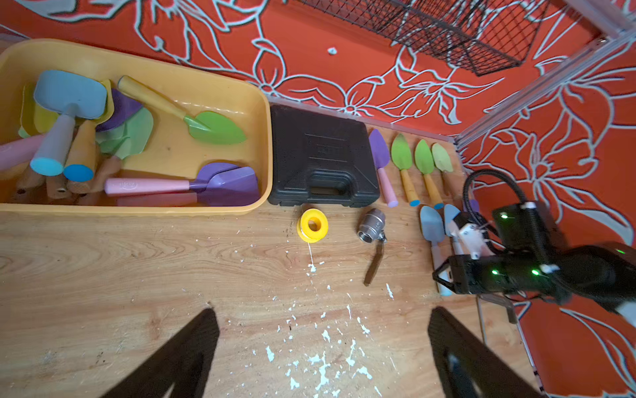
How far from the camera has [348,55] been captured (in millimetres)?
492

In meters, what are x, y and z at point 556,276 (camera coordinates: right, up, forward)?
(0.334, -0.112, 0.316)

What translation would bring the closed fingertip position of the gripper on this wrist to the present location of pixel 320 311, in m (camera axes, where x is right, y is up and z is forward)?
(-0.001, -0.148, 0.302)

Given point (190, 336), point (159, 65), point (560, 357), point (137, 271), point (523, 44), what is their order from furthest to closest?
1. point (560, 357)
2. point (523, 44)
3. point (159, 65)
4. point (137, 271)
5. point (190, 336)

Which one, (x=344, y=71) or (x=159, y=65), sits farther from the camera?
(x=344, y=71)

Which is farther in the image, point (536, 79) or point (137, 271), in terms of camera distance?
point (536, 79)

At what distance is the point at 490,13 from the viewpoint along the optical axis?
0.440m

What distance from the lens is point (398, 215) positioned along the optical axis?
1.814 ft

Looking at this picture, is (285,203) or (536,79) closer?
(285,203)

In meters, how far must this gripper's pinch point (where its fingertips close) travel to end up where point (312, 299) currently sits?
0.331

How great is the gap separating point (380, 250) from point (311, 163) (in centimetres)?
22.8

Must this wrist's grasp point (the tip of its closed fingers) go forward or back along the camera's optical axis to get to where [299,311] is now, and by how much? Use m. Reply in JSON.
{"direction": "forward", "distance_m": 0.290}

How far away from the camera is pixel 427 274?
0.518 m

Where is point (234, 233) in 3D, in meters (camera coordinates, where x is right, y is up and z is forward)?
(-0.153, -0.067, 0.390)

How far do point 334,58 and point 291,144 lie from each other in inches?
8.64

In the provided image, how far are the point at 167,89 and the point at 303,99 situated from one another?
0.299 m

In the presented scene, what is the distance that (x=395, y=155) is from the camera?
2.042ft

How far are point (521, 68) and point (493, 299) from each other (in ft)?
1.823

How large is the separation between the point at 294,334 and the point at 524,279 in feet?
1.227

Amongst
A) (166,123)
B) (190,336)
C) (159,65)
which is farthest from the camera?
(166,123)

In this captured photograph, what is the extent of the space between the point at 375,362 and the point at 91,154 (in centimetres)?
53.3

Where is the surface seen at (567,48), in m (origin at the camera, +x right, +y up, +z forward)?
(0.589, 0.323, 0.532)

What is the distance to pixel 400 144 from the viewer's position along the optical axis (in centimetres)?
64.3

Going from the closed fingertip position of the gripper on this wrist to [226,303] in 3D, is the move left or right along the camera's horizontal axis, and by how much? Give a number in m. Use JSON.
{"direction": "left", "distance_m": 0.149}

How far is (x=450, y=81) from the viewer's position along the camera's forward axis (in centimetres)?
58.8

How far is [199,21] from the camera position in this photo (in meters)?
0.400

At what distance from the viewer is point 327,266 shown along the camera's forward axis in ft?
1.420
